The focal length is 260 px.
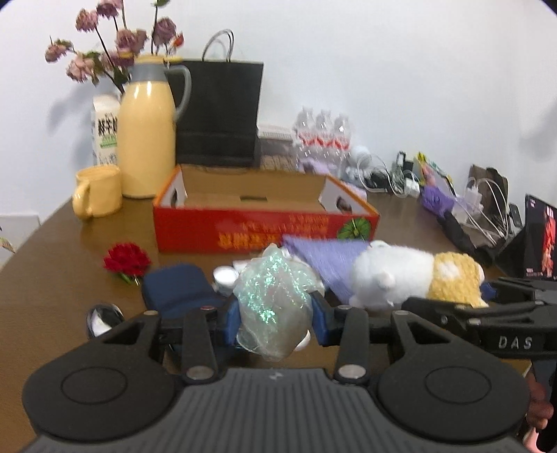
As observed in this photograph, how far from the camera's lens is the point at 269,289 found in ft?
0.444

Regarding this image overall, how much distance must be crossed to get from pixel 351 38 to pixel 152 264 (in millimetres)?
890

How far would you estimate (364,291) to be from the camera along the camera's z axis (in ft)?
0.621

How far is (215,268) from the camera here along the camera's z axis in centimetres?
33.3

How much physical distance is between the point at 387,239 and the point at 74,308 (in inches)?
20.76

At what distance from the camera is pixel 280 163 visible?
0.703 meters

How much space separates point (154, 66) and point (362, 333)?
1.944ft

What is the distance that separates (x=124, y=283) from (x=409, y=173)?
3.161 feet

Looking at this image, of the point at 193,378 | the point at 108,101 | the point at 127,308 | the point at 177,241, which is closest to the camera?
the point at 193,378

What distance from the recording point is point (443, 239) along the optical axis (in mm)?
532

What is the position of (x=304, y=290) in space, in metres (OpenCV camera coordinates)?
(0.015, 0.031, 0.139)

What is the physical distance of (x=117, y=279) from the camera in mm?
279

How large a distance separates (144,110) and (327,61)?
597mm

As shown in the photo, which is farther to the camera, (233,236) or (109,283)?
(233,236)

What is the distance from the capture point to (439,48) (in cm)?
71.9

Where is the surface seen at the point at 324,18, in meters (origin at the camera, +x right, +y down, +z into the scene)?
(0.156, -0.700, 0.627)

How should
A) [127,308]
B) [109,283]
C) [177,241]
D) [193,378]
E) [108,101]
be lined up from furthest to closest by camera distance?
[108,101], [177,241], [109,283], [127,308], [193,378]

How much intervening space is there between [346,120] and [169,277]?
2.478 ft

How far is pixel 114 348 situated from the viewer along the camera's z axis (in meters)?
0.063

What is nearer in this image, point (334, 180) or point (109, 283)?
point (109, 283)

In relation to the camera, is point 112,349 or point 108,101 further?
point 108,101

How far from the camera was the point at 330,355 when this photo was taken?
0.758ft

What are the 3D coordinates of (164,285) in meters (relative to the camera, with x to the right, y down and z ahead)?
(-0.116, 0.054, 0.246)
